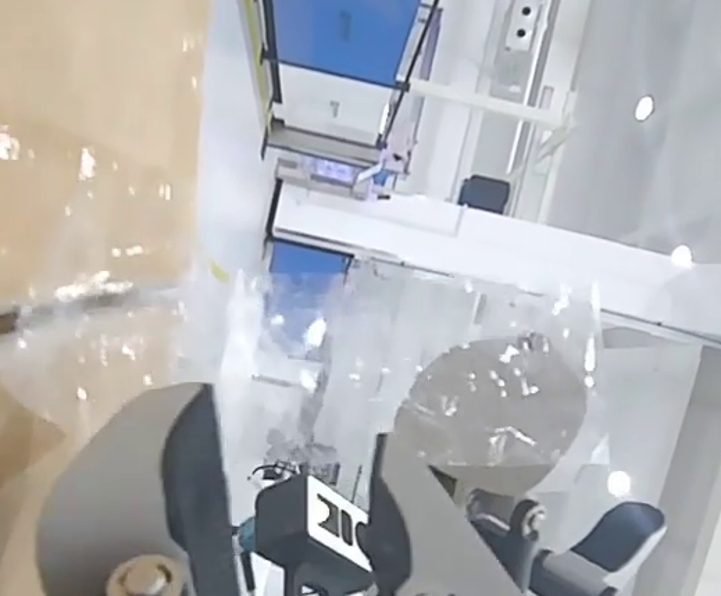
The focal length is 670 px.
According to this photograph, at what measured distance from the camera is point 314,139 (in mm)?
6673

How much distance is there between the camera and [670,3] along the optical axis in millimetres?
8456

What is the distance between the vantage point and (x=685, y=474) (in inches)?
309.69

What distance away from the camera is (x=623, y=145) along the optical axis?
28.174 ft

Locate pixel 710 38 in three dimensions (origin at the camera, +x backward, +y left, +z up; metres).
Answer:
(-8.347, -3.851, 2.830)

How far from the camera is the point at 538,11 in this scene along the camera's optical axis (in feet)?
26.028

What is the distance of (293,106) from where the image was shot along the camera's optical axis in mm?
6062

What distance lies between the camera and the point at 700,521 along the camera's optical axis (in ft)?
24.138

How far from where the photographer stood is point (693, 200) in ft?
27.200

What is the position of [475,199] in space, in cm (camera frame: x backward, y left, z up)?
(-806.9, -128.3, 106.8)

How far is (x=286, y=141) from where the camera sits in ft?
21.558

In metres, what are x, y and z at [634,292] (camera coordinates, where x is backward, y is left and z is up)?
(-7.741, -2.979, 0.027)

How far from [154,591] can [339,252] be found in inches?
311.96

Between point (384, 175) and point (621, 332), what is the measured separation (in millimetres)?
3585
